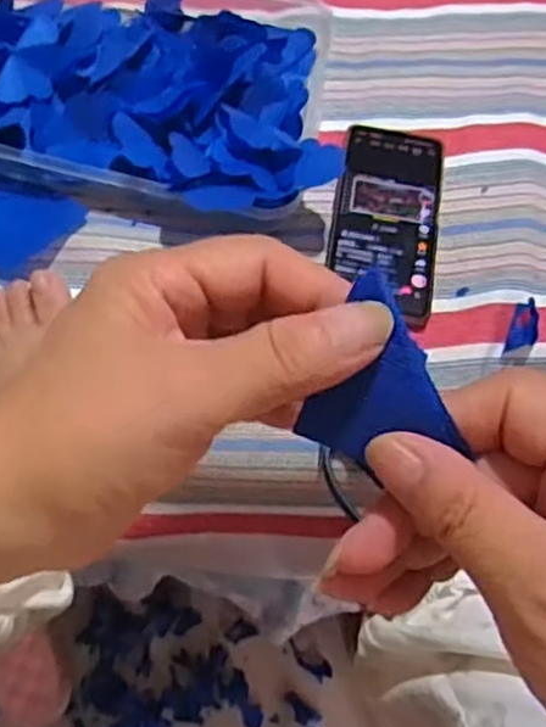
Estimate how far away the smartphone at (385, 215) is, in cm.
57.3
